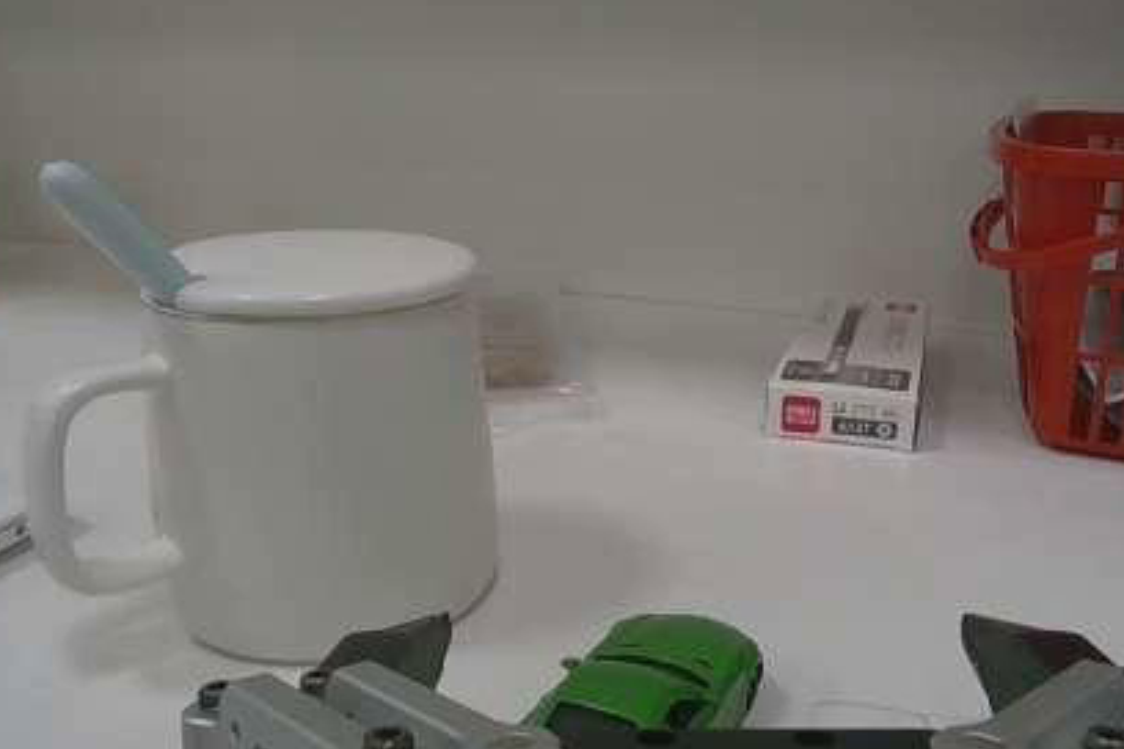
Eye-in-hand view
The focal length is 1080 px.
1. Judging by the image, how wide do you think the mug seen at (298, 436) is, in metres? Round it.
~0.11 metres
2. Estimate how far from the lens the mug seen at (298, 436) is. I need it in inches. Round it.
~10 inches
